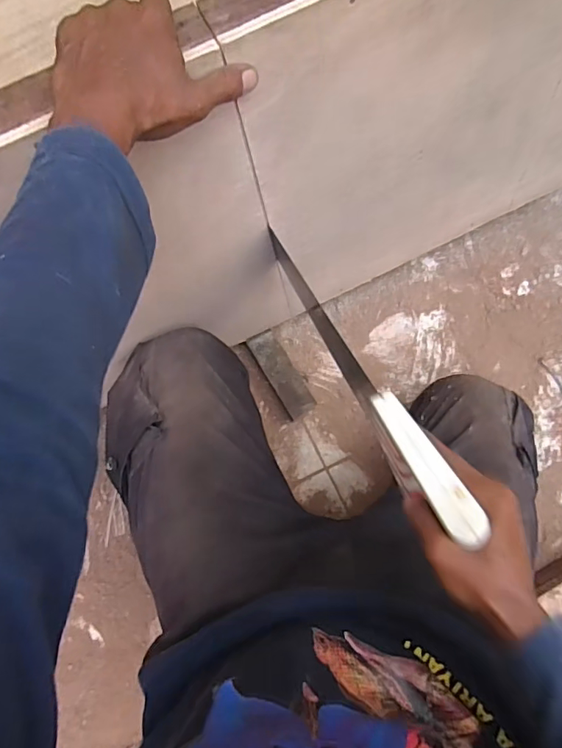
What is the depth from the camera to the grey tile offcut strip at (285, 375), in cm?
73.3
